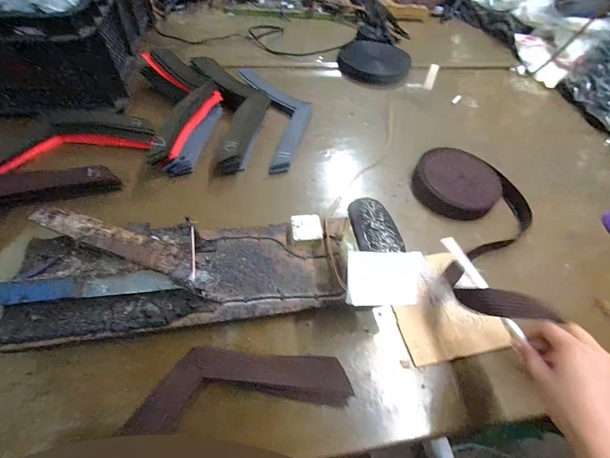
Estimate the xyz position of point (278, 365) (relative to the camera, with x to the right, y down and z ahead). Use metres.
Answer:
(-0.035, 0.183, 0.382)

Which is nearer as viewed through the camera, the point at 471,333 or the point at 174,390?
the point at 174,390

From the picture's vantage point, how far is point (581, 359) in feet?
0.82

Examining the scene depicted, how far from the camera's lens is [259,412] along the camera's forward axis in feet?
1.17

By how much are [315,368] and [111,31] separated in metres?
0.69

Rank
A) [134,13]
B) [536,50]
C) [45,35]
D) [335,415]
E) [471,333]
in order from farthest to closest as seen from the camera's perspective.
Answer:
[536,50] → [134,13] → [45,35] → [471,333] → [335,415]

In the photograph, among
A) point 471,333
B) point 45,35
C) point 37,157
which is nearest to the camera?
point 471,333

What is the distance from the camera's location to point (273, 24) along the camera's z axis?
2.878 ft

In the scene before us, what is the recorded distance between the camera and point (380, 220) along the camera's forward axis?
362 millimetres

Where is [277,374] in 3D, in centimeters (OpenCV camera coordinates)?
(-3.6, 19.3, 37.7)

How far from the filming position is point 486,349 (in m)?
0.40

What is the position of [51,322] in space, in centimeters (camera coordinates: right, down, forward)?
(-33.2, 12.2, 37.0)

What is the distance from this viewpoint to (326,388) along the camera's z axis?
369 millimetres

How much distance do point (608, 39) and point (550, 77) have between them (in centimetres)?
13.3

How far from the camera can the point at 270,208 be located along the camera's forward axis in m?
0.52

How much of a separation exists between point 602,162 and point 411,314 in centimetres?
72.0

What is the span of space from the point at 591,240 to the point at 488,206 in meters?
0.22

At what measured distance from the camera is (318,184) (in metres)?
0.55

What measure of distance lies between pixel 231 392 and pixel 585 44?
1099mm

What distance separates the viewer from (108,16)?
20.59 inches

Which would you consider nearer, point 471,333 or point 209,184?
point 471,333

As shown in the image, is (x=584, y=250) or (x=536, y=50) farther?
(x=536, y=50)

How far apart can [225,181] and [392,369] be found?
418mm
